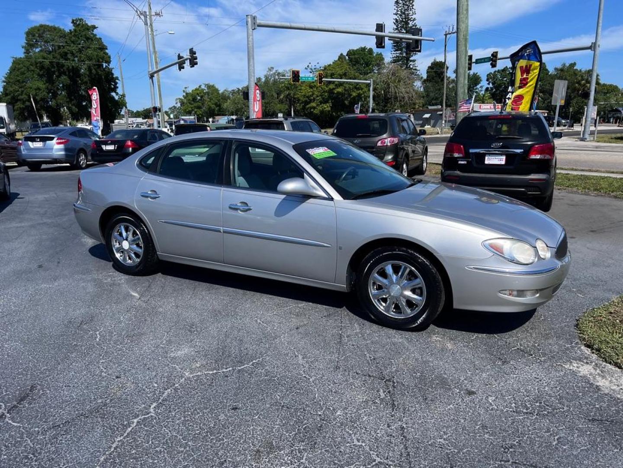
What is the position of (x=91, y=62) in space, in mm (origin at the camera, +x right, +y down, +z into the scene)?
(-23032, -17914, 50625)

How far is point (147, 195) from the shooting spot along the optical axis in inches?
194

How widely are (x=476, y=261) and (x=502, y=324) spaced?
86cm

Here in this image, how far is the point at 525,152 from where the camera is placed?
7.66 meters

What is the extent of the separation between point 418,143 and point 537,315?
9.03 meters

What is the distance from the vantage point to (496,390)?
3070 millimetres

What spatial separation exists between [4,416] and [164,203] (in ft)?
7.99

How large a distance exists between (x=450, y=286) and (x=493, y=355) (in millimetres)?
577

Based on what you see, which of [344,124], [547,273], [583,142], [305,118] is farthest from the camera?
[583,142]

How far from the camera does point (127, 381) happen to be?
10.5 ft

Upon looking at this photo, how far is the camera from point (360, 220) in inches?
153

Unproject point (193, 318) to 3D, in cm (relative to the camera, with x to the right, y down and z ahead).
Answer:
(-102, 74, 420)

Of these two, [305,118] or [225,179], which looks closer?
[225,179]

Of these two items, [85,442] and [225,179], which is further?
[225,179]

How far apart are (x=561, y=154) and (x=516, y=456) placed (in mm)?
20549

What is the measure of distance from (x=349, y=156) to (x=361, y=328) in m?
1.79

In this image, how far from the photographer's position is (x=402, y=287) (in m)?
3.82

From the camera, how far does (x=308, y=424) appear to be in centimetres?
275

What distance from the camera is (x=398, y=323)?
388 cm

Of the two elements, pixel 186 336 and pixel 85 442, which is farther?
pixel 186 336

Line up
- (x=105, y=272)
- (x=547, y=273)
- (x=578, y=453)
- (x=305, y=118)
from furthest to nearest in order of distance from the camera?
(x=305, y=118), (x=105, y=272), (x=547, y=273), (x=578, y=453)

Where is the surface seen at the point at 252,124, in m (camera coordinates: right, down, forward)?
(-1.64, -3.03, 13.35)

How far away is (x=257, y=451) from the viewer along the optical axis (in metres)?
2.53
